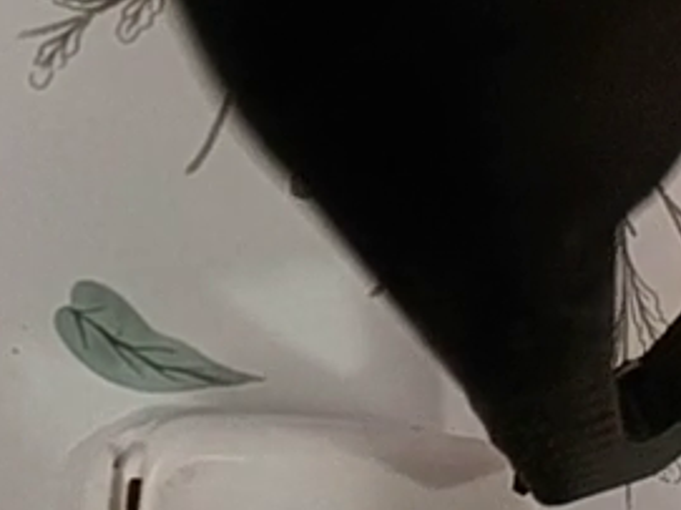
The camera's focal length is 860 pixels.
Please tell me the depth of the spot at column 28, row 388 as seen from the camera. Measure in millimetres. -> 103 millimetres
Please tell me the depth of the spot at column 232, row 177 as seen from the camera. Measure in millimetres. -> 115 millimetres
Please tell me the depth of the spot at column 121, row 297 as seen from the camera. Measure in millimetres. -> 108 millimetres
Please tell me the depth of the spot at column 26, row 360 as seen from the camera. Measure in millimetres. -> 103 millimetres
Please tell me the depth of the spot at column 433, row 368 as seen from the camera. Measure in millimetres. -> 120 millimetres
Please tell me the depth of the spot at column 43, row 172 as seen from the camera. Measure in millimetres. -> 106 millimetres
